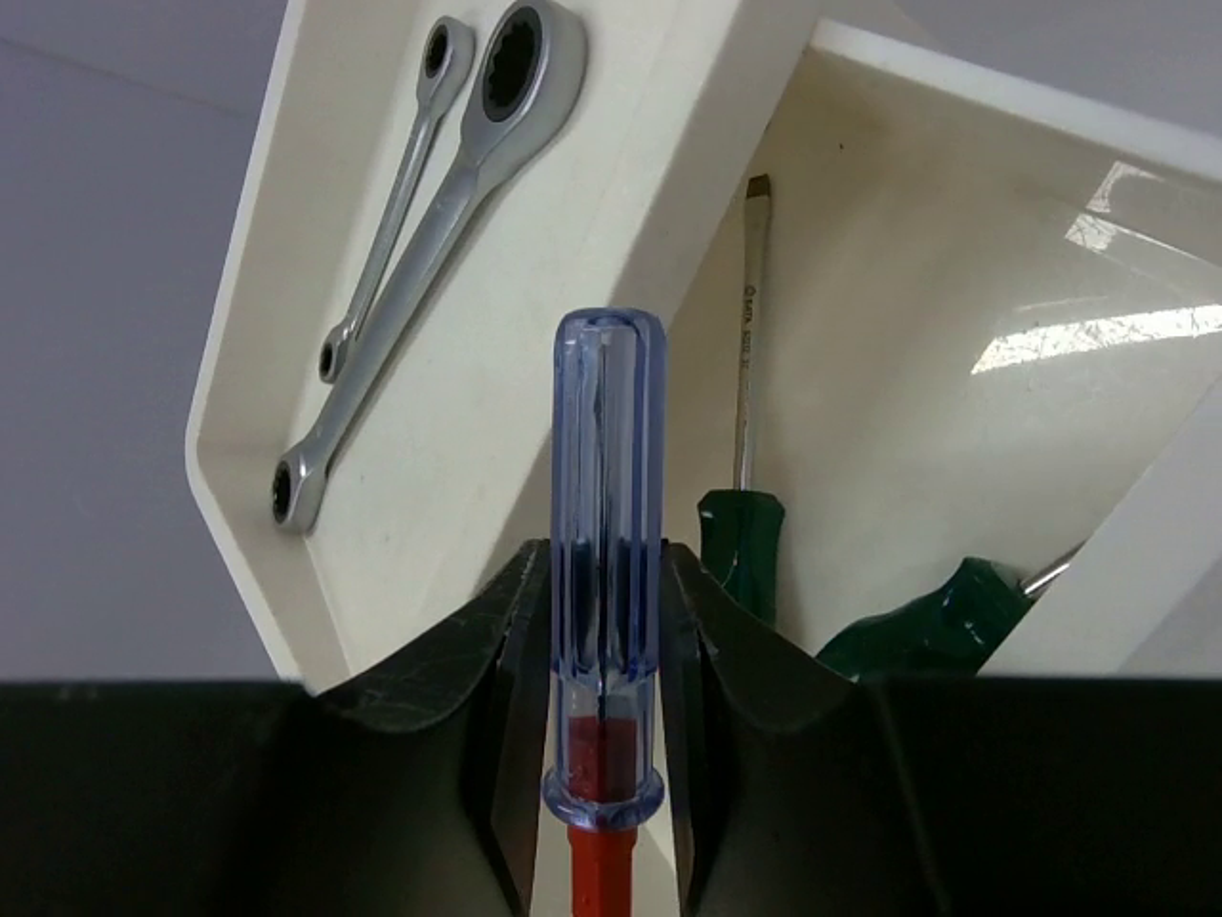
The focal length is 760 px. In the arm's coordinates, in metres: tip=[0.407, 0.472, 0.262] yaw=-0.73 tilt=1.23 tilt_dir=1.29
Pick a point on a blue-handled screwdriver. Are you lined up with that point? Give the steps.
Blue-handled screwdriver: pixel (608, 478)
Where the gripper would land if it went straight down: (846, 562)
Offset right in the picture ≈ 0.016 m (measured in the arm's xy plane; from this camera angle, the point appears left of the landing spot)
Offset up in the picture ≈ 0.014 m
Picture right, in the arm's axes = (cos(yaw), sin(yaw)) = (cos(-0.73), sin(-0.73)) = (0.745, -0.667)
Picture up, in the arm's axes = (-sin(yaw), cos(yaw)) = (0.667, 0.745)
Move = offset right × picture right + offset up × picture up = 0.016 × (0.745, -0.667) + 0.014 × (0.667, 0.745) = (0.021, 0.000) m
Goal = tip + move = (0.407, 0.472) + (0.021, 0.000) = (0.428, 0.472) m
Distance to move = √(0.021² + 0.000²) = 0.021 m
Lined up (within 0.02 m)? 0.021 ≥ 0.02, so no
